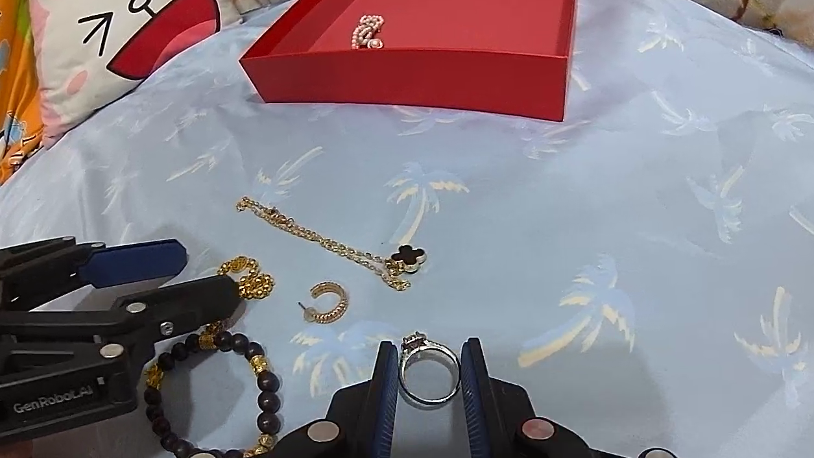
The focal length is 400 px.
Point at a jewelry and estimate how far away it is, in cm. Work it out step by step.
Location: (415, 348)
Opposite edges: (426, 406), (432, 341)
Size in the image = sqrt((432 - 426)^2 + (406 - 341)^2) = 65 px
Physical size ≈ 2.3 cm
Distance = focal length * physical size / size in the image = 400 * 2.3 / 65 = 14.2 cm
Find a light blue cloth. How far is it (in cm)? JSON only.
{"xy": [707, 266], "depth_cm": 14.7}
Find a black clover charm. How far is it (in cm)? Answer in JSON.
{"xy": [412, 257], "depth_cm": 16.9}
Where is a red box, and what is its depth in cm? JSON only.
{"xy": [480, 11], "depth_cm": 31.1}
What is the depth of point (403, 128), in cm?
24.0
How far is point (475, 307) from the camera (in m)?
0.152
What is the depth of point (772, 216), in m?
0.156
